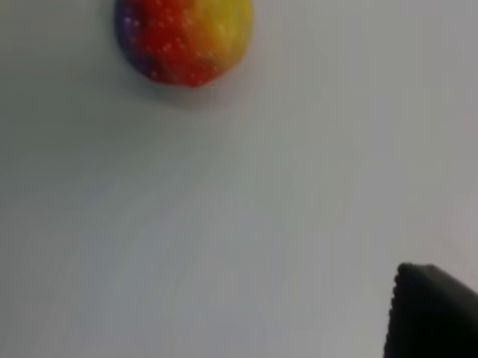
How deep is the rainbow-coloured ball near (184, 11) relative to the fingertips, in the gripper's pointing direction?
20.5cm
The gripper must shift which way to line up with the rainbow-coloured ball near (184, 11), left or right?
right
